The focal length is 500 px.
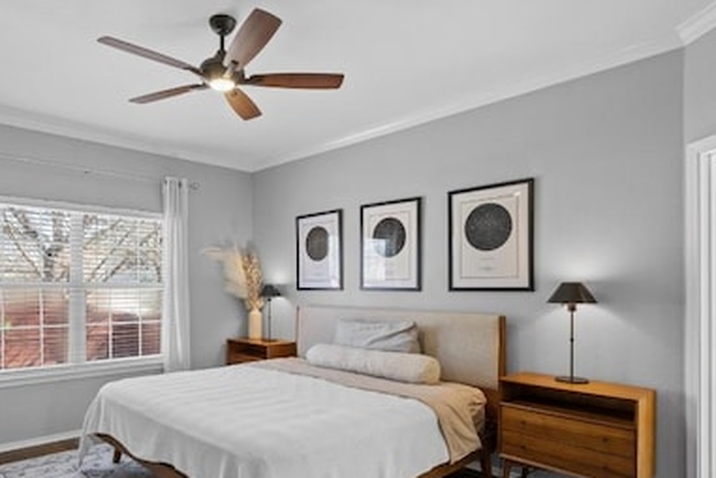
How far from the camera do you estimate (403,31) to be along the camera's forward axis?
9.60 ft

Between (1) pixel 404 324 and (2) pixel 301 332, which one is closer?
(1) pixel 404 324

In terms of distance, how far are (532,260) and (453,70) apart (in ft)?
4.51

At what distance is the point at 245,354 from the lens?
5094 mm

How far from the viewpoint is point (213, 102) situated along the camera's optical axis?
377 cm

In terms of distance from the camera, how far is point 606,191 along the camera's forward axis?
3.46 metres

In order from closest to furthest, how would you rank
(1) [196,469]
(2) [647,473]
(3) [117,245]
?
1. (1) [196,469]
2. (2) [647,473]
3. (3) [117,245]

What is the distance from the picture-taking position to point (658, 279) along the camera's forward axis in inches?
128

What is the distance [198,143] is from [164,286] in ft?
4.75

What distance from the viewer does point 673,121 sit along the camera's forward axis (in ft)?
10.7

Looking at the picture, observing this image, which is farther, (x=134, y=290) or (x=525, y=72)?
(x=134, y=290)

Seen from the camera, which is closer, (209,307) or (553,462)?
(553,462)

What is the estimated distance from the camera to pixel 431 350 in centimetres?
396

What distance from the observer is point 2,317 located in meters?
3.60

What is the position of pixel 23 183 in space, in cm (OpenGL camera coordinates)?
(-279, 47, -377)

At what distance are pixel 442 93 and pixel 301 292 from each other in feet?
7.78

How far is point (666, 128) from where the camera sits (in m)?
3.28

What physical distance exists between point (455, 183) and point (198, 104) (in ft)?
6.81

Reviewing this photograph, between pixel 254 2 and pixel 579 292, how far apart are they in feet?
7.91

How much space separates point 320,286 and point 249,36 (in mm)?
3105

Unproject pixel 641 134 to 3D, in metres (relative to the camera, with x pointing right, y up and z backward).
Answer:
(1.60, 0.59, -3.36)

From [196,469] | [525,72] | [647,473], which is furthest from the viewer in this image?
[525,72]

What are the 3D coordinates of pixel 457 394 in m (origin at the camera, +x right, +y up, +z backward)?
(0.61, -1.02, -3.36)
